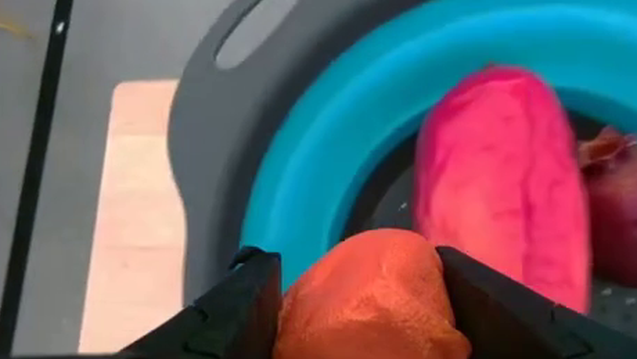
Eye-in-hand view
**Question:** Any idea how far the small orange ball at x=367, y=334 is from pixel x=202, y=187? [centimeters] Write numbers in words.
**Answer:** Seven centimetres.

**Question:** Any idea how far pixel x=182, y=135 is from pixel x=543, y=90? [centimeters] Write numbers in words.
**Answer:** Eleven centimetres.

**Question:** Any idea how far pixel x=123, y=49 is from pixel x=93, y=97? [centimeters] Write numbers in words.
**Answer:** Thirteen centimetres.

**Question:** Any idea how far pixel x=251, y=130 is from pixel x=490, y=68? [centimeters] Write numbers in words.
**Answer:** Eight centimetres.

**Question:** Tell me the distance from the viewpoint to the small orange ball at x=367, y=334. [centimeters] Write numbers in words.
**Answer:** Eight centimetres.

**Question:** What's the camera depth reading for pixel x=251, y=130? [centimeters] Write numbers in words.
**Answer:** Thirteen centimetres.

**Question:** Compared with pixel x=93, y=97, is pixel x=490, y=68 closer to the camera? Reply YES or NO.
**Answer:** YES.

